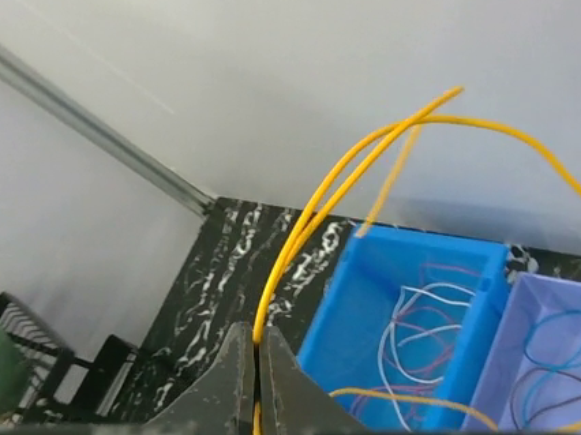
**Which has more distance from the camera: the surface at (x=132, y=123) or the surface at (x=458, y=398)?**
the surface at (x=132, y=123)

**Which has more distance from the camera: the surface at (x=450, y=183) or the surface at (x=315, y=266)?**
the surface at (x=315, y=266)

**Which has more distance from the camera: the surface at (x=34, y=263) or the surface at (x=442, y=55)?**
the surface at (x=34, y=263)

**Work out how far the surface at (x=321, y=101) is from the camera's viewpoint.**
about 45.1 centimetres

